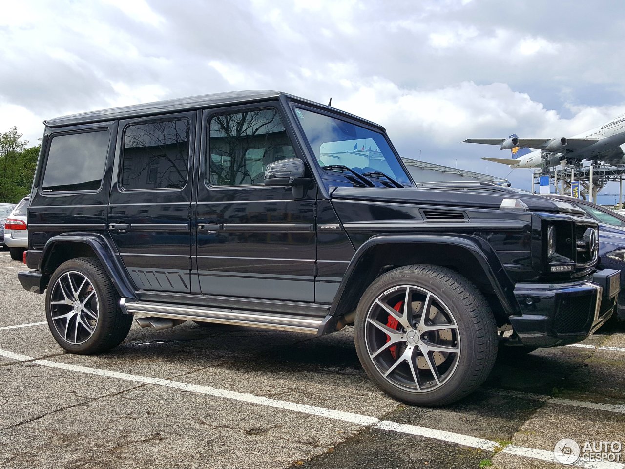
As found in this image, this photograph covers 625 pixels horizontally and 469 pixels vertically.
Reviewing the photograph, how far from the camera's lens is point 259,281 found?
4062 mm

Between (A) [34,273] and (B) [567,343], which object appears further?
(A) [34,273]

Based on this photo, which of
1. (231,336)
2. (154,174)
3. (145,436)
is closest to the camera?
(145,436)

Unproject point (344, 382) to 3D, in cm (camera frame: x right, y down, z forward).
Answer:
(23, 105, 400)

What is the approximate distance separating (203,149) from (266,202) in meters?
0.79

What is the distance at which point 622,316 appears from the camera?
5578 mm

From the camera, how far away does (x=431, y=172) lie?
132ft

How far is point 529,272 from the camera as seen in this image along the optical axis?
3.16 m

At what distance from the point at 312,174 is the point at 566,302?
1.76 meters

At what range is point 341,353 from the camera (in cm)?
496

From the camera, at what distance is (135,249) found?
4.65 meters

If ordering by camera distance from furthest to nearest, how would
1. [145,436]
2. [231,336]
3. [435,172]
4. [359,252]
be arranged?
1. [435,172]
2. [231,336]
3. [359,252]
4. [145,436]

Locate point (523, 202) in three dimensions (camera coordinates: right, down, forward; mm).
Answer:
(1224, -185, 3250)

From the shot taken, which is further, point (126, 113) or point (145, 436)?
point (126, 113)

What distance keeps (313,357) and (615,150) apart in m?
64.1

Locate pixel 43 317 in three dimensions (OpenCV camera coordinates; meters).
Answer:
(-3.33, 1.02, 6.94)

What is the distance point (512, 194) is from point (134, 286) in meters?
3.11

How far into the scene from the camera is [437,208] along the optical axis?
3.43m

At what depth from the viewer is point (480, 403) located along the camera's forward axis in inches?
136

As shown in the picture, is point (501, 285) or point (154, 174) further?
point (154, 174)

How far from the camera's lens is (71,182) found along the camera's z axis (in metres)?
5.10

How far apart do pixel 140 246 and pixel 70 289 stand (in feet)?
2.96

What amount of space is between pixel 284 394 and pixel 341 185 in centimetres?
148
